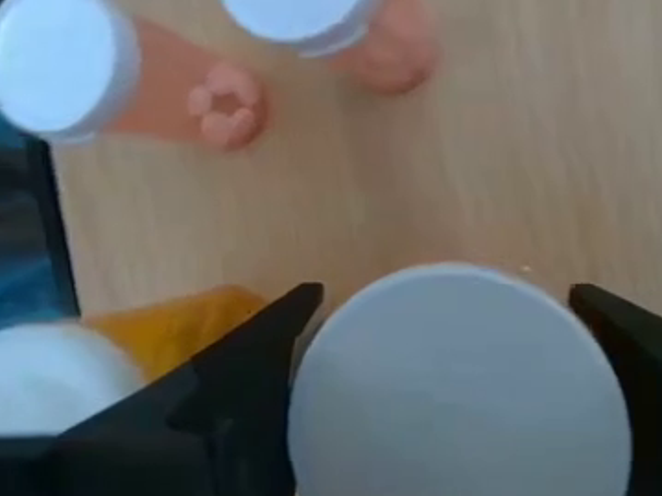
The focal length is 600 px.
What's the spacing between the jaw tips and the broad white cap located at (35, 377), in cm?
Approx. 7.2 cm.
